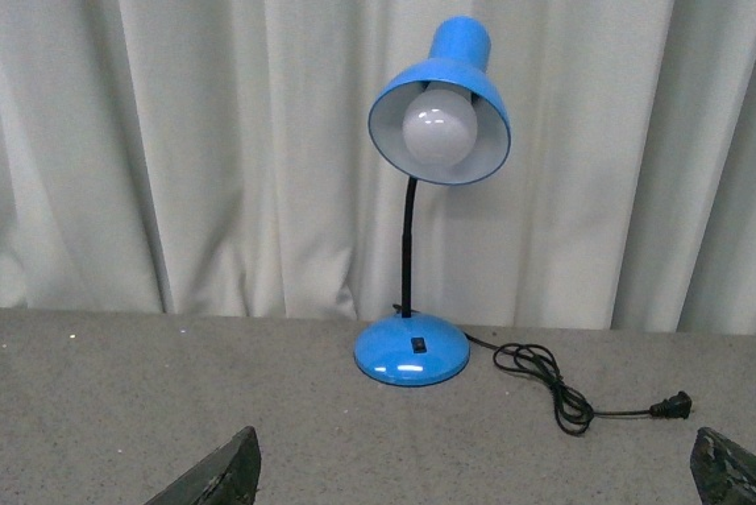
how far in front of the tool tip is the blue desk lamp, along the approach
About 35.0cm
